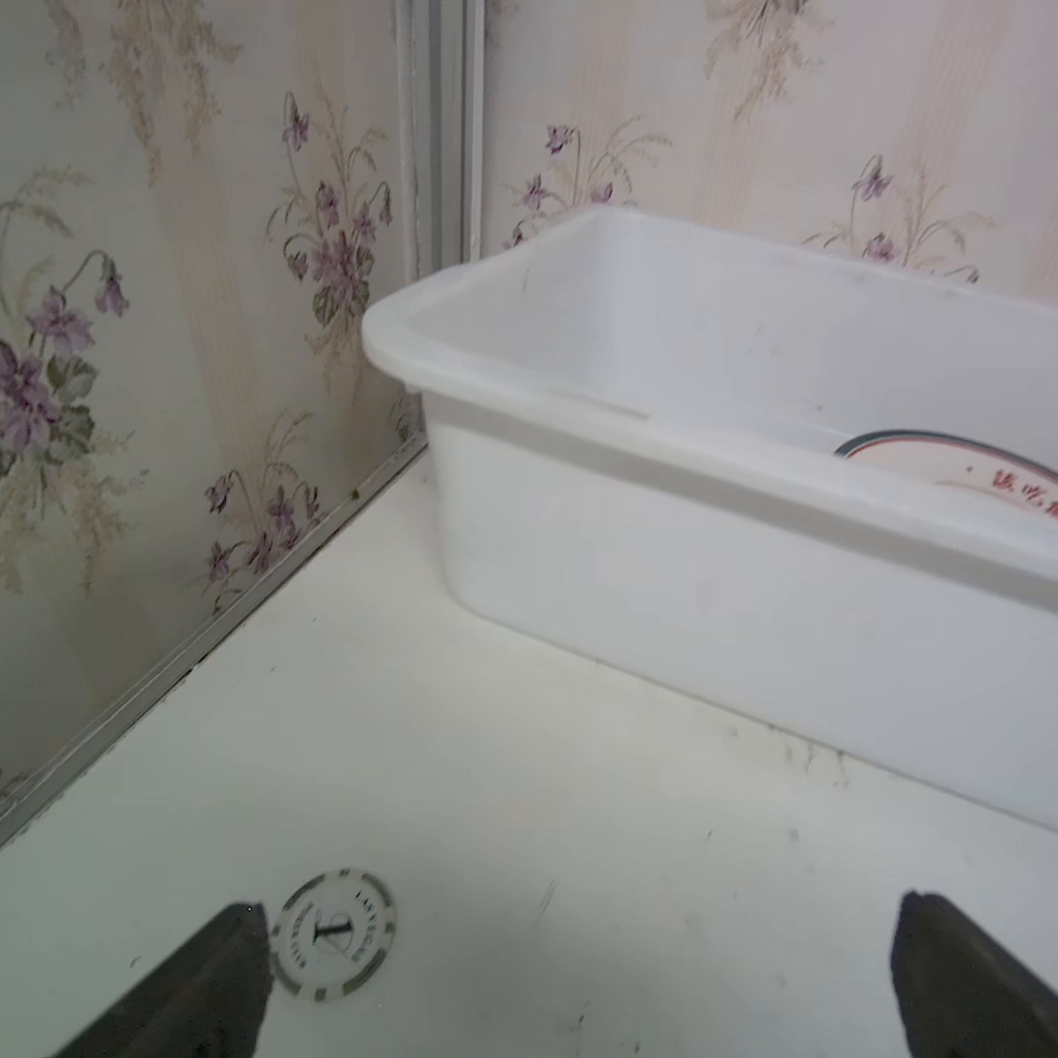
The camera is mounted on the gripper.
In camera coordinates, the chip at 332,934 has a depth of twenty-two centimetres.
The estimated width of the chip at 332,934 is four centimetres.
